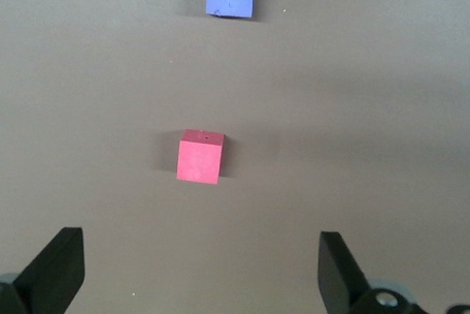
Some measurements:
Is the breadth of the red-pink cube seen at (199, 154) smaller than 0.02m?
no
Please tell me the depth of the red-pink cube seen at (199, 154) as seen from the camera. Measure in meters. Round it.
0.57m
